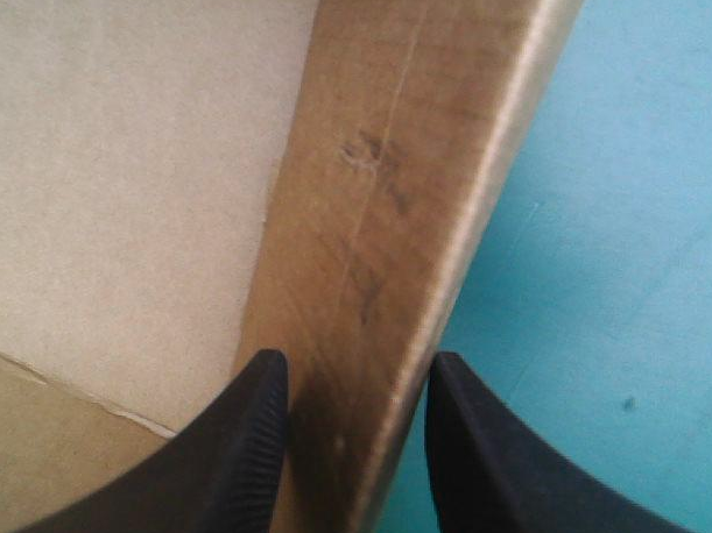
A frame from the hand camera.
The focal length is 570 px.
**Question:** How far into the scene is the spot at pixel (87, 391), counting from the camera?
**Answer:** 22 centimetres

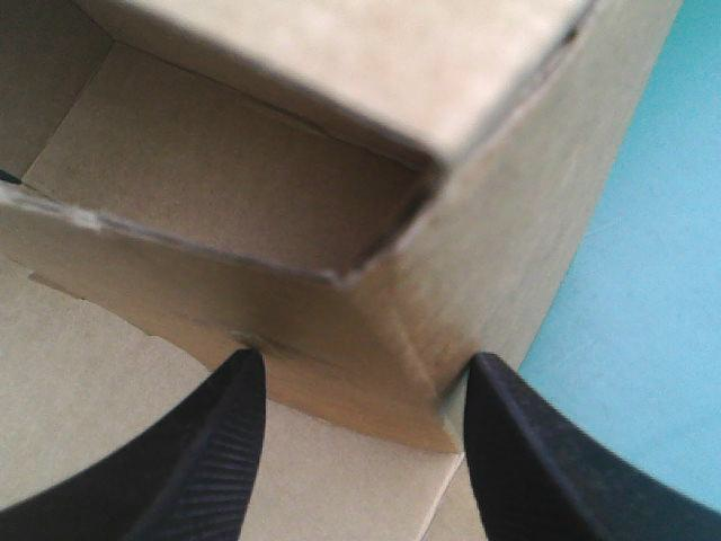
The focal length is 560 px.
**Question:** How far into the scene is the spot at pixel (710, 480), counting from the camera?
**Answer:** 20 centimetres

